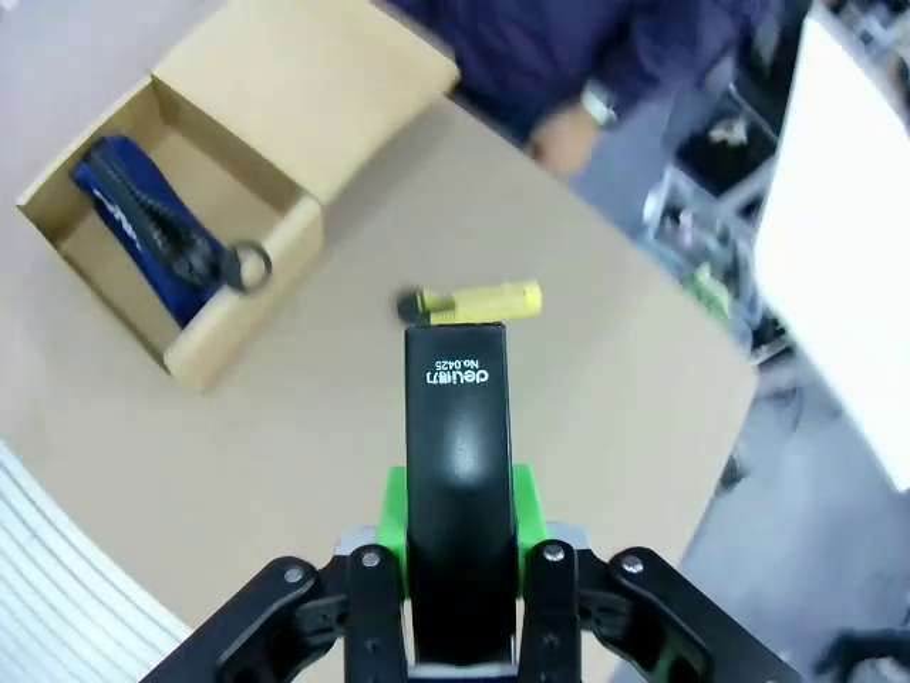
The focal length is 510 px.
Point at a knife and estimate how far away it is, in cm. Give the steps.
Position in the image: (469, 302)
Endpoints: (398, 310), (542, 299)
Apparent size = sqrt((542 - 398)**2 + (310 - 299)**2) = 144 px
True size ~ 14.5 cm
Depth = focal length * true size / apparent size = 510 * 14.5 / 144 = 51.4 cm
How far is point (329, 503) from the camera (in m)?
0.431
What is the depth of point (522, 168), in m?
0.550
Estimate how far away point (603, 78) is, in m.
0.561
